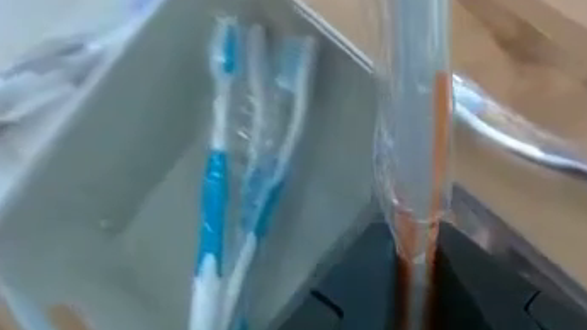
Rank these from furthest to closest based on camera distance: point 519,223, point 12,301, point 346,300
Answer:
point 12,301, point 519,223, point 346,300

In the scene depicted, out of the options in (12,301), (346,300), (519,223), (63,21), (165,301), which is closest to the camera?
(346,300)

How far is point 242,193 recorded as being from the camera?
0.927 ft

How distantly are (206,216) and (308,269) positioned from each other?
0.061m

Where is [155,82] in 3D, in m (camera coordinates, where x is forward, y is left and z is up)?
(0.286, 0.067, 0.041)

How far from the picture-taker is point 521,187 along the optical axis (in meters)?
0.255

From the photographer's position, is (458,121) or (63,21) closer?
(458,121)

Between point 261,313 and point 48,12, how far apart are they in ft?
0.776

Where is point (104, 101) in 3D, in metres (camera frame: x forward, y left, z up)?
(0.278, 0.088, 0.030)

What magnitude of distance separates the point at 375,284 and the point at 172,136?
0.849 ft

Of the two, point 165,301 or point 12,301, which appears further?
point 165,301

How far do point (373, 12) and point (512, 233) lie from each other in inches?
5.45

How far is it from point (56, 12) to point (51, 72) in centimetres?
6.1

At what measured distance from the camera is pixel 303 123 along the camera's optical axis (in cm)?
29.1

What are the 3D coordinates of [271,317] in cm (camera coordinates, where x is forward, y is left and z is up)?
(30.0, 1.1, -8.0)

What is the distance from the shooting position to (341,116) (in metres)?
0.292

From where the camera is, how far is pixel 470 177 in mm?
266

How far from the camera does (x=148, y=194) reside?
0.346 m

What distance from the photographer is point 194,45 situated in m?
0.281

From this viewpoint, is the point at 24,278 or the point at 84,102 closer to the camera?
the point at 84,102

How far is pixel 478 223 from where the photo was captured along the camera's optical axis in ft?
0.861

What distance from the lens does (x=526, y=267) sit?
25.0 centimetres

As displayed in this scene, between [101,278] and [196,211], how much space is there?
66mm
